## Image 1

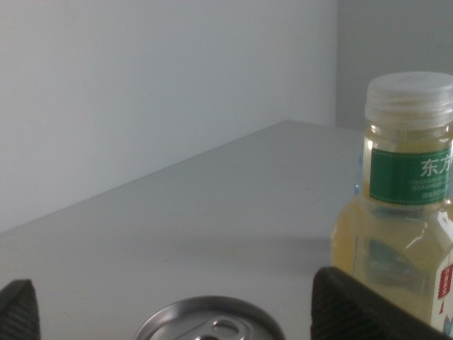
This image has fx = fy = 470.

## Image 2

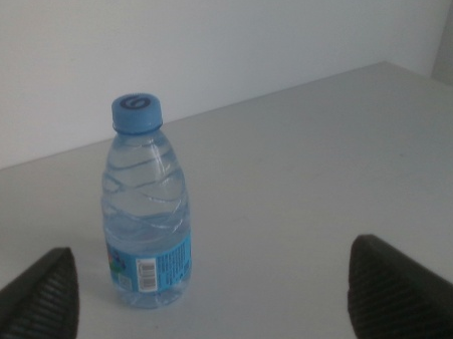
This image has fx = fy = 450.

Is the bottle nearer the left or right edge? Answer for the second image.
Left
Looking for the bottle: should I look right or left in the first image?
Right
